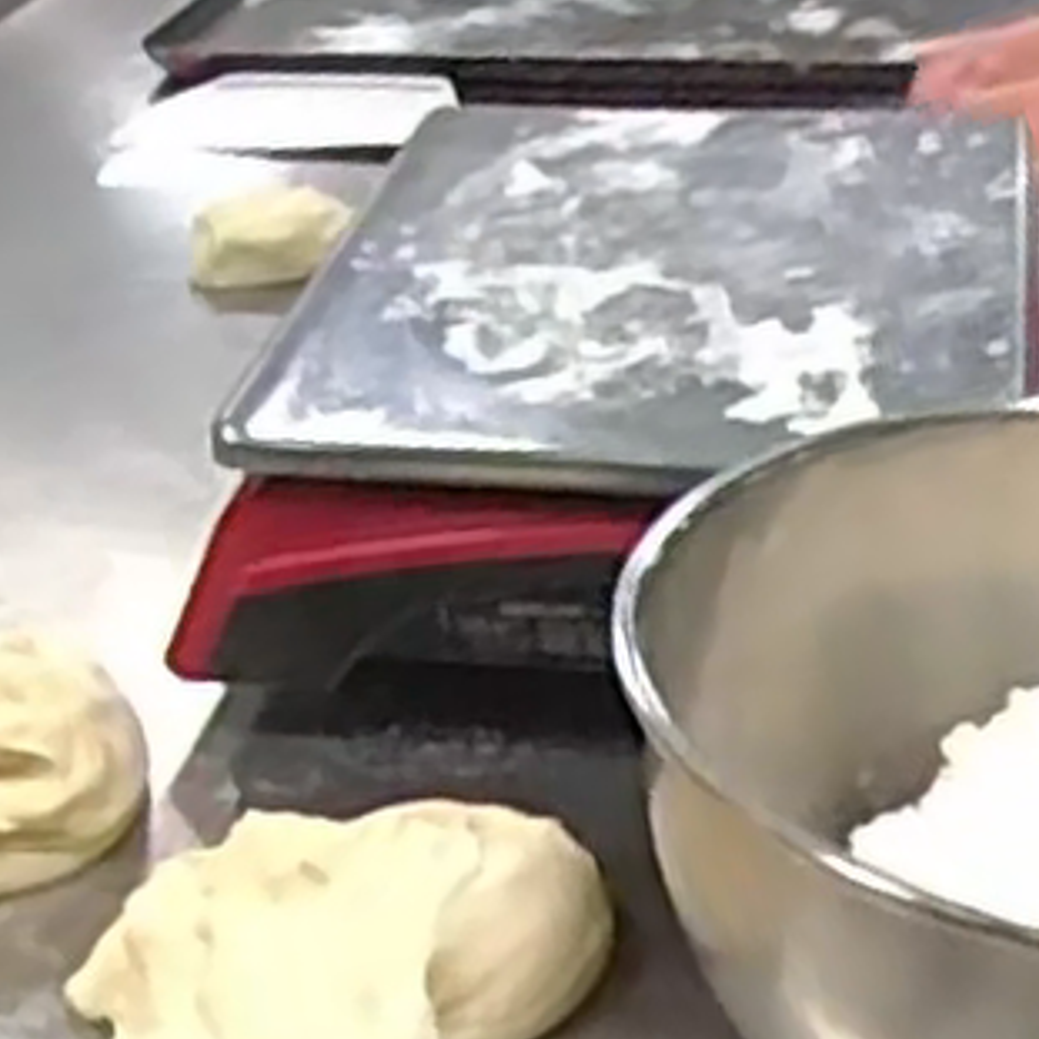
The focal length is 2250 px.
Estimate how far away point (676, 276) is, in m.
0.730
